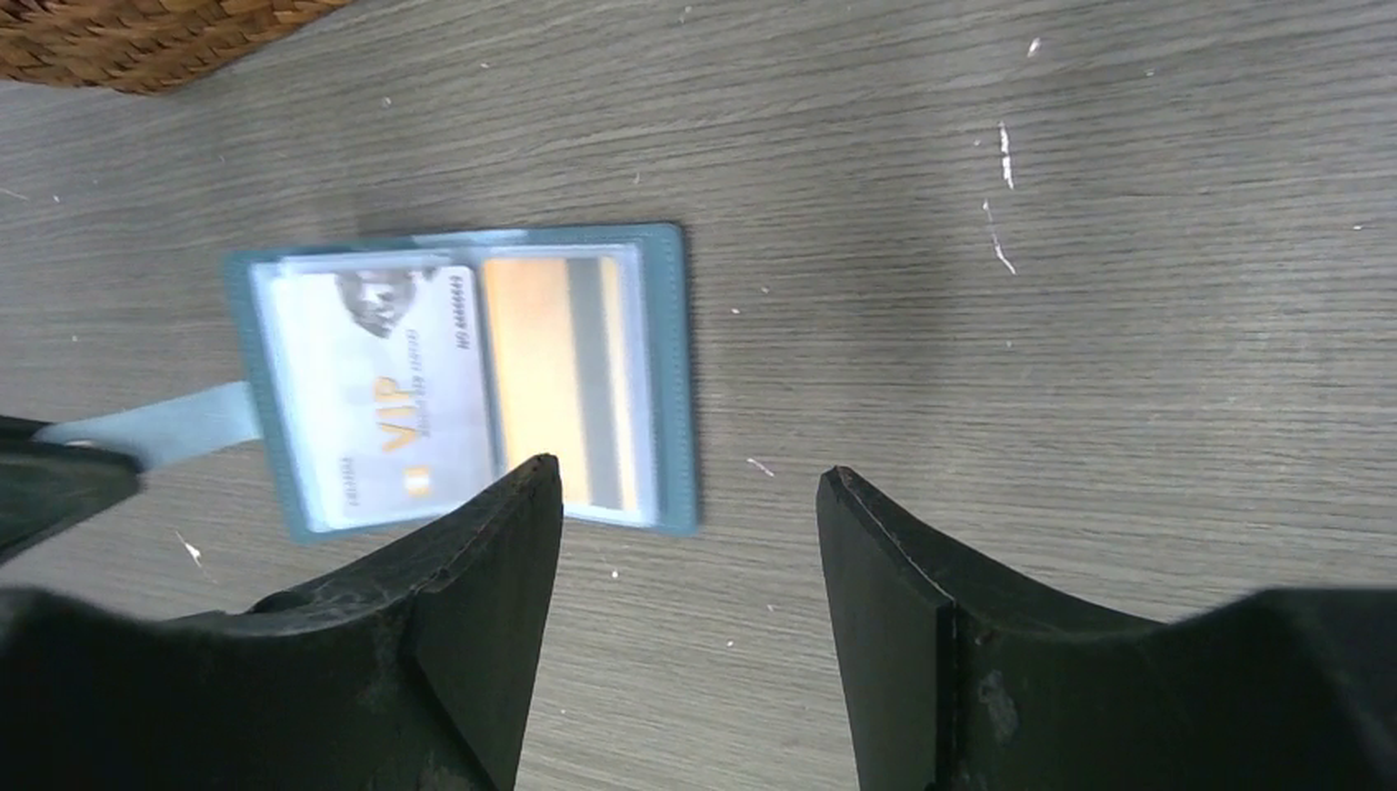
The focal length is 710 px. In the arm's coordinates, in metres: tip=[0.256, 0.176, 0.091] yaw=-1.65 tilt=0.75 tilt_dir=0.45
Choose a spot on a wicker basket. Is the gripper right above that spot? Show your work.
Wicker basket: pixel (129, 45)
Where the gripper would land: (803, 394)
Error right in the picture ≈ -0.228 m
Error up in the picture ≈ 0.109 m
Picture right, in the arm's axes = (cos(yaw), sin(yaw)) = (cos(-1.65), sin(-1.65)) = (-0.079, -0.997)
Picture up, in the arm's axes = (-sin(yaw), cos(yaw)) = (0.997, -0.079)
Move = error right · picture right + error up · picture up = -0.228 · (-0.079, -0.997) + 0.109 · (0.997, -0.079) = (0.127, 0.219) m
Target = tip + move = (0.256, 0.176) + (0.127, 0.219) = (0.383, 0.395) m
Length of the move = √(0.127² + 0.219²) = 0.253 m
Lined up (within 0.02 m)? 0.253 ≥ 0.02, so no
